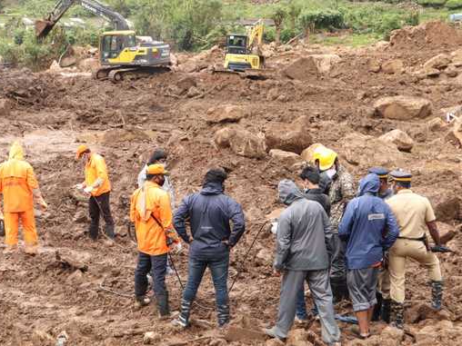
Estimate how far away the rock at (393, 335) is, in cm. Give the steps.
Opposite edges: (380, 335), (403, 335)
Actual size ≈ 21.9 cm
Size in pixels = 403 − 380 = 23 px
Focal length ≈ 740 px
Distance = focal length × actual size ÷ size in pixels = 740 × 21.9 ÷ 23 = 704.6 cm
